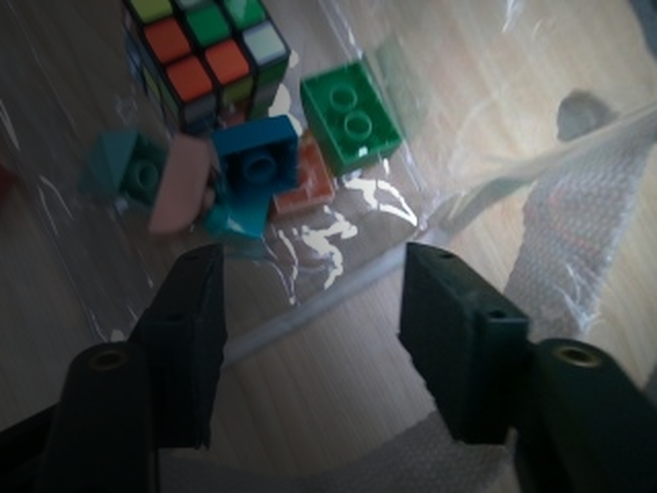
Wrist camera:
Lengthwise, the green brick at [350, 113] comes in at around 5.0 centimeters.
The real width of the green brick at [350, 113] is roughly 3.5 centimeters.
